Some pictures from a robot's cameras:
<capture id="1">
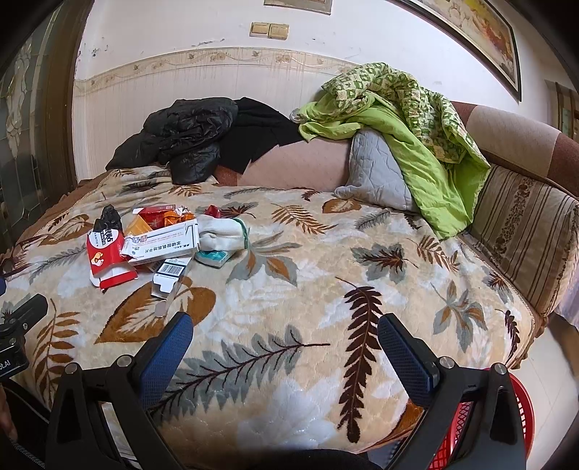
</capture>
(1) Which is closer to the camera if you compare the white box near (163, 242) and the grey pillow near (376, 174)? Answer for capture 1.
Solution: The white box.
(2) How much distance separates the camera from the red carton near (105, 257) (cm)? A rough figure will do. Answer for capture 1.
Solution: 25 cm.
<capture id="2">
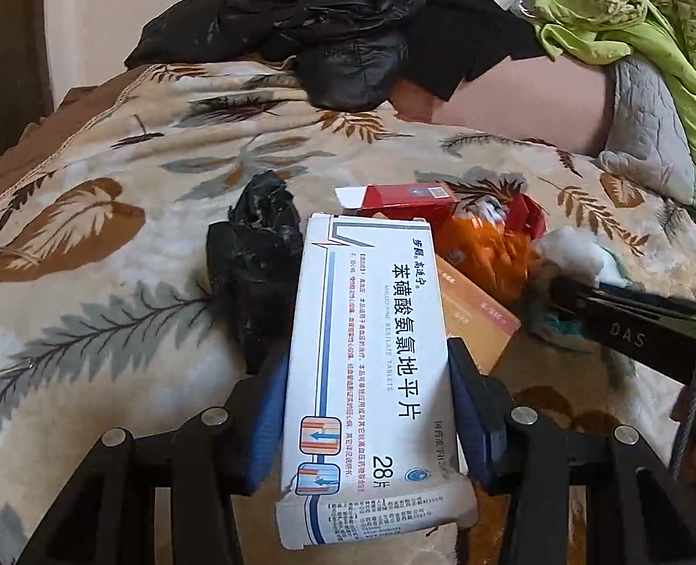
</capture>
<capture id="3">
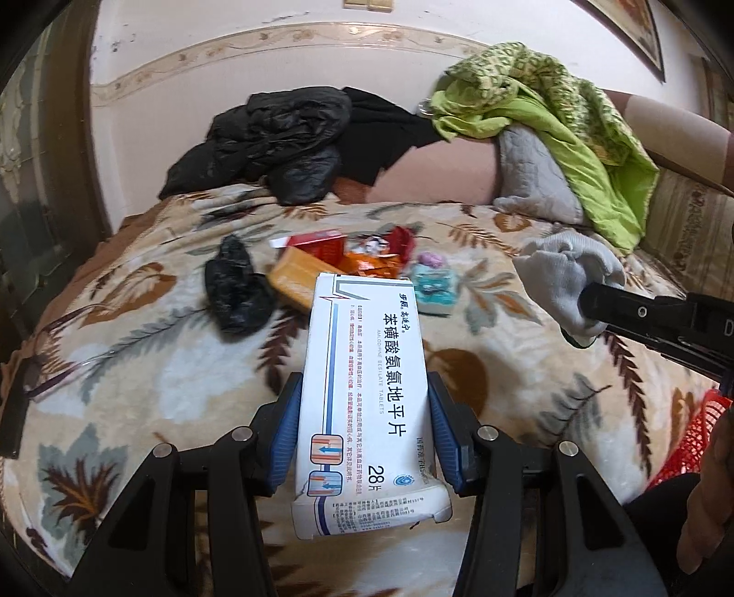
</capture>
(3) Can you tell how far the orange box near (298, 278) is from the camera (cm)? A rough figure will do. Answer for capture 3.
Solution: 27 cm.
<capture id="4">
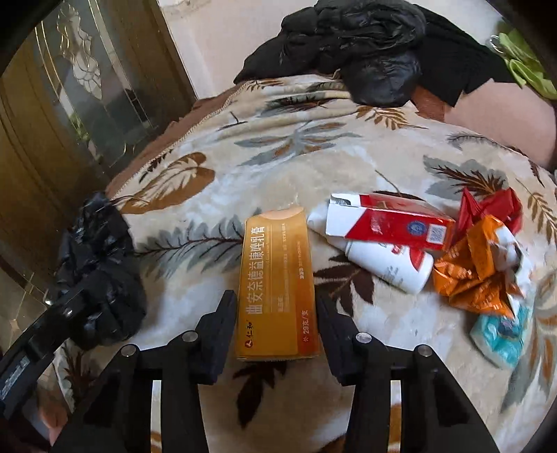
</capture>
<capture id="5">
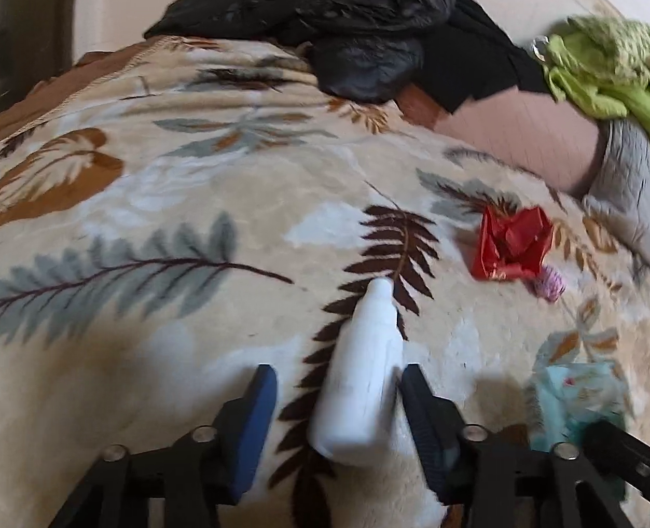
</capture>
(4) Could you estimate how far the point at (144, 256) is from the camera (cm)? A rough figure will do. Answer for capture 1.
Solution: 27 cm.
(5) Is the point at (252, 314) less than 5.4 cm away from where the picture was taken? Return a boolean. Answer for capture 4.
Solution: False
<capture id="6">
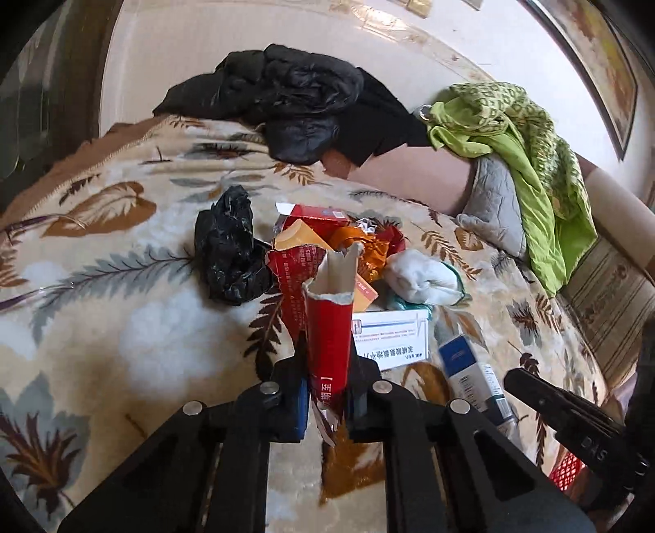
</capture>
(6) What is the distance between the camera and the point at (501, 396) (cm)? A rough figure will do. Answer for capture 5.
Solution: 15 cm.
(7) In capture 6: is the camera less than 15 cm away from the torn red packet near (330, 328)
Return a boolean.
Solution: True
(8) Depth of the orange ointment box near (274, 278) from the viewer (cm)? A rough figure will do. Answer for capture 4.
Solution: 13 cm.
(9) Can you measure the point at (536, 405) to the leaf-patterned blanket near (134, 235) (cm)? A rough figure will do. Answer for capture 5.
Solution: 23 cm.
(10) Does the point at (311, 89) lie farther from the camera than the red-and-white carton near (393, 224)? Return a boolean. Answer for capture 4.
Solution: True
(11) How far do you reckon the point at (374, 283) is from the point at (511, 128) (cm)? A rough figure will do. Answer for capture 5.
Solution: 53 cm.
